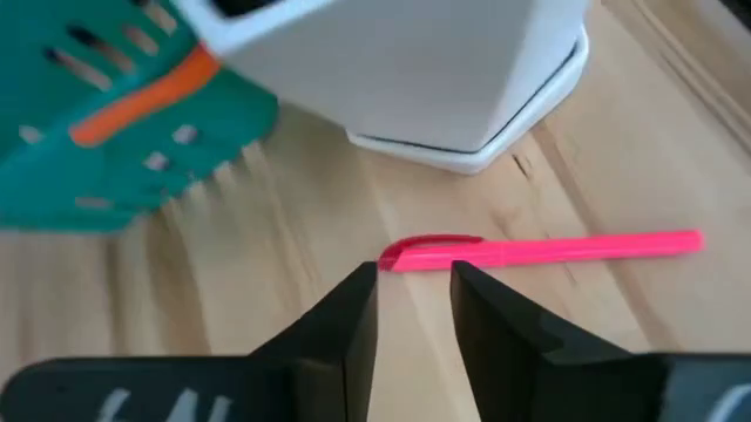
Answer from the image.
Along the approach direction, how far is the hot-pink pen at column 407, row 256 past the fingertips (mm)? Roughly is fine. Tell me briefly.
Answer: 74 millimetres more.
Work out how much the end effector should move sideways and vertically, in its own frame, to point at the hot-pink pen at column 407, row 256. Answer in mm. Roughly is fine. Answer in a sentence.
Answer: The gripper should go 2 millimetres to the right and 32 millimetres down.
